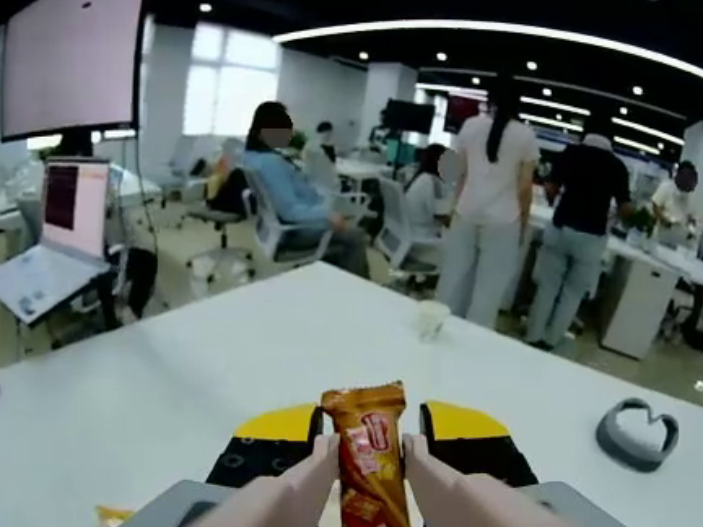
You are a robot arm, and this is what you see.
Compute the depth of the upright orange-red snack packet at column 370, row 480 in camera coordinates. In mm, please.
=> Around 98 mm.
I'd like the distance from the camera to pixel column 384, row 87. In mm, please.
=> The depth is 5574 mm.
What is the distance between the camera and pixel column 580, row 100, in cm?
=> Pixel column 580, row 100 sits about 453.8 cm away.
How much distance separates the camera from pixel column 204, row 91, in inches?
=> Estimated at 165.3 in.
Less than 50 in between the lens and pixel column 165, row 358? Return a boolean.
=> True
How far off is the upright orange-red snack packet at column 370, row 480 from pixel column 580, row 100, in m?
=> Roughly 6.620 m.
